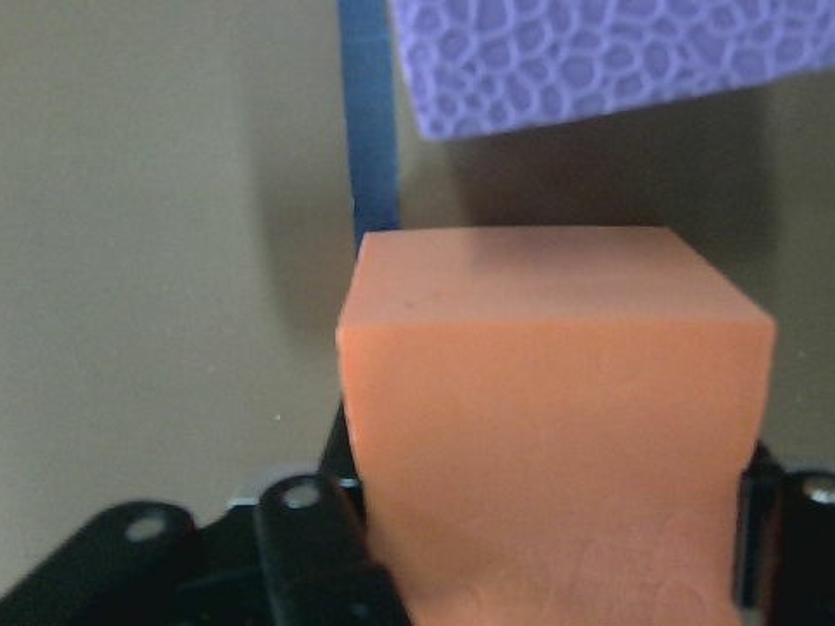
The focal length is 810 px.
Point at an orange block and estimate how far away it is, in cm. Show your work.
Position in the image: (554, 384)
Endpoints: (351, 432), (756, 432)
Apparent size = 756 - 351 = 405 px
Actual size ≈ 5.9 cm
Distance from the camera = focal length * actual size / apparent size = 810 * 5.9 / 405 = 11.8 cm
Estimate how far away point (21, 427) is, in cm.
18.0
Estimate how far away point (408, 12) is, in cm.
9.6
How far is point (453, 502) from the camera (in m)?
0.121
